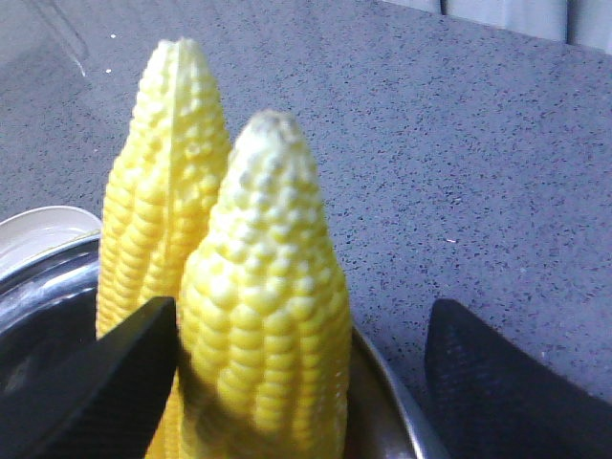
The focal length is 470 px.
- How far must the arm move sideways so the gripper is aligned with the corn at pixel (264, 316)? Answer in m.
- left by 0.009 m
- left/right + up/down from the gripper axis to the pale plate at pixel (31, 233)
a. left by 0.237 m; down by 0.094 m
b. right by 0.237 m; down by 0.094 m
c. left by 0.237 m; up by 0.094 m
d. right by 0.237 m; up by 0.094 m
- a. left by 0.237 m; down by 0.094 m
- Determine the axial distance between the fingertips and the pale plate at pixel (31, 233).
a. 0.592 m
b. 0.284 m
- b. 0.284 m
